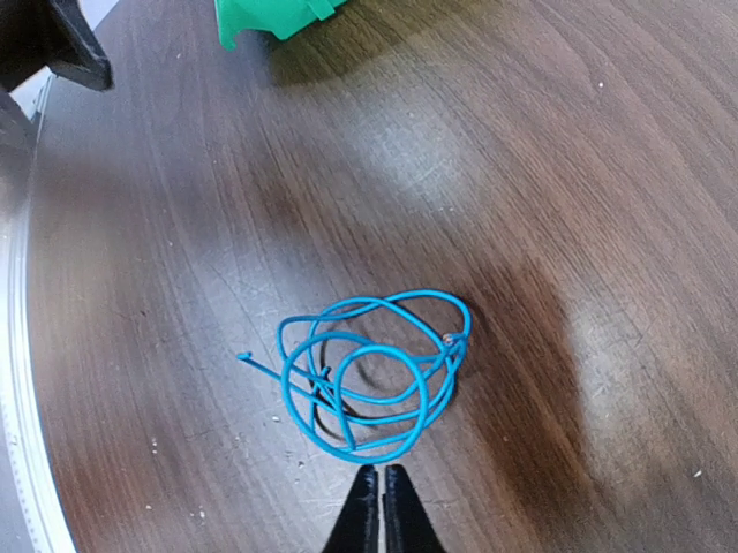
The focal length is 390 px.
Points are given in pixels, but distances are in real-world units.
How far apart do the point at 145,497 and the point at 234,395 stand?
0.104m

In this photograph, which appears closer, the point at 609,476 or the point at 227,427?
the point at 609,476

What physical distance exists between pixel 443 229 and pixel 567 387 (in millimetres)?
71

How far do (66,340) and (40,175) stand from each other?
0.265 metres

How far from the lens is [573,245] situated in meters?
0.122

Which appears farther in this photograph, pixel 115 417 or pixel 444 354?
pixel 115 417

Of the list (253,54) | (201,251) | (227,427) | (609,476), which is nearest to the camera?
(609,476)

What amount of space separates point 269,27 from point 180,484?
0.256 m

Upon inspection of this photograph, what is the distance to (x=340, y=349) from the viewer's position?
5.83 inches

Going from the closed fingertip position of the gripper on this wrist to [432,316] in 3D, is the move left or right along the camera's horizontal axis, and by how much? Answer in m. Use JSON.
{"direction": "right", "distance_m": 0.019}

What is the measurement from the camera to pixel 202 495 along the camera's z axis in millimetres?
160

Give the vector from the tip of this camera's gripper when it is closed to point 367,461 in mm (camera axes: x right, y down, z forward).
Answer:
(-4, 13, 38)

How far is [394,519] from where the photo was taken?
0.219 feet

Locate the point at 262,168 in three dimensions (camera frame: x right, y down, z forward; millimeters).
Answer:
(-56, -52, 184)

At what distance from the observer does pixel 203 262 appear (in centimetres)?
18.7

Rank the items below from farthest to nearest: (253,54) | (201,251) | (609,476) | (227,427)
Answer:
(253,54)
(201,251)
(227,427)
(609,476)

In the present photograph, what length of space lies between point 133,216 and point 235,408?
15.4 centimetres

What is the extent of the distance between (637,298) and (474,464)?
0.079 meters

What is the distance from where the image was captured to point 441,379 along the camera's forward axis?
131 millimetres

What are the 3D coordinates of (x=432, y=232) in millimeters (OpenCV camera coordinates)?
(22, -16, 143)

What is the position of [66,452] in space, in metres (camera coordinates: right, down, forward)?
(-0.244, 0.141, 0.220)

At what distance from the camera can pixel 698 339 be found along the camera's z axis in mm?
98

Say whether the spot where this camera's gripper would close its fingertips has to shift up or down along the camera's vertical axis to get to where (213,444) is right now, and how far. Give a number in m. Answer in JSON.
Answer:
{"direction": "down", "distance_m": 0.026}

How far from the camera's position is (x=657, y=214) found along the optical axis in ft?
0.366

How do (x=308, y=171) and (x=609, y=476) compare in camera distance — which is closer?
(x=609, y=476)

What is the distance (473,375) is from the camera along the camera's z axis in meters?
0.127

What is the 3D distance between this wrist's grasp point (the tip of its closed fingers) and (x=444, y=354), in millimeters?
50
